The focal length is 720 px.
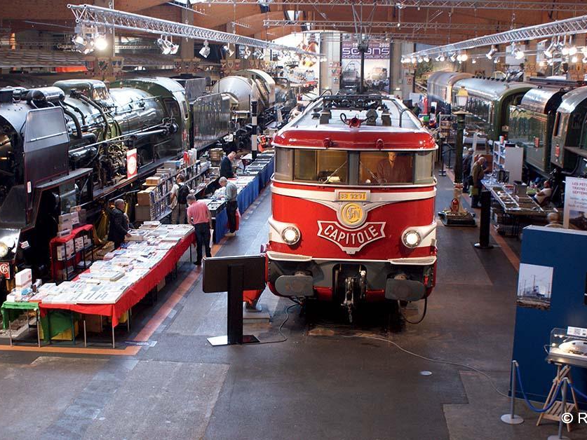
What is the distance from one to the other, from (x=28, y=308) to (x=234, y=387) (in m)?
3.16

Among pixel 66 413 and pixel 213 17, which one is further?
pixel 213 17

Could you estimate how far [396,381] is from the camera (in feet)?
29.0

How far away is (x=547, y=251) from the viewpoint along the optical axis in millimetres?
7883

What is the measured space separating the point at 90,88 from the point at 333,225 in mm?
7601

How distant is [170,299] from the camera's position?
1194 centimetres

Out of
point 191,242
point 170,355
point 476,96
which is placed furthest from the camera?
point 476,96

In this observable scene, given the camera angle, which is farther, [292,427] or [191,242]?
[191,242]

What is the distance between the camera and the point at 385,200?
396 inches

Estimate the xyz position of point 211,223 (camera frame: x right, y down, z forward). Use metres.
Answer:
(-1.73, 0.07, 15.15)

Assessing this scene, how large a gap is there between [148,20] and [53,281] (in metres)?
8.61

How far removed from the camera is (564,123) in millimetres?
17917

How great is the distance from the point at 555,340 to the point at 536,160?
13948 mm

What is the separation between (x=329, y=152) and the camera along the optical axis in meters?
10.3

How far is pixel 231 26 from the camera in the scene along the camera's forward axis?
38.0 m

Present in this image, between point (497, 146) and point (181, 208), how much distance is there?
34.3 ft

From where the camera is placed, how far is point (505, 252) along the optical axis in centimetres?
1541

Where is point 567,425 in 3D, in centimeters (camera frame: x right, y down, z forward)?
(286, 216, 761)

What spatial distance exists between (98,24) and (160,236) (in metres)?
4.99

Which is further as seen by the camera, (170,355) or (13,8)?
(13,8)

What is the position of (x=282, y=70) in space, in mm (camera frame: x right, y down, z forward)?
(-741, -10450, 50277)

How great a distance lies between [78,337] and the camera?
33.3 feet

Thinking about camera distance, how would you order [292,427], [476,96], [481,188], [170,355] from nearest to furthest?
[292,427] < [170,355] < [481,188] < [476,96]
